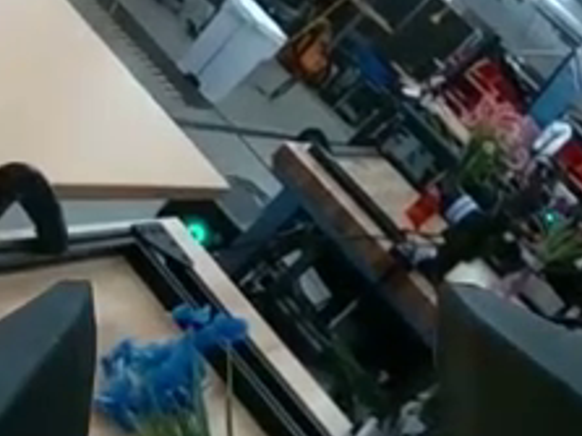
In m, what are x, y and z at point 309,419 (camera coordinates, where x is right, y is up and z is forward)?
(0.015, -0.194, 0.836)

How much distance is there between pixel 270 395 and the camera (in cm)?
81.1

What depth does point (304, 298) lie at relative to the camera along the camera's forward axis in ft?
9.248

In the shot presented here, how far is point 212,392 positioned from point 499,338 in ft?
2.297

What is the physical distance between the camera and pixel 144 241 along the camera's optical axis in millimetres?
846

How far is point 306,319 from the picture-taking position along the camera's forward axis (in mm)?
2769

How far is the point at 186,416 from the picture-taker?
0.669 m

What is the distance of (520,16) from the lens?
5.411 m

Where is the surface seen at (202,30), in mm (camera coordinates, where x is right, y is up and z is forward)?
(-575, 1204, 5341)

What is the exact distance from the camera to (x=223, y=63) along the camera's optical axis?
17.085ft

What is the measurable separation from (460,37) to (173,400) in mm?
5135

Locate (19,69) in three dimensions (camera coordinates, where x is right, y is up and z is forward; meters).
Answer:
(-0.328, 0.179, 0.985)

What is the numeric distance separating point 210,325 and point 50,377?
625 millimetres

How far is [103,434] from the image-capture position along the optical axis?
1.976 ft

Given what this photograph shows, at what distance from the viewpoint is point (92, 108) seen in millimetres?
1082
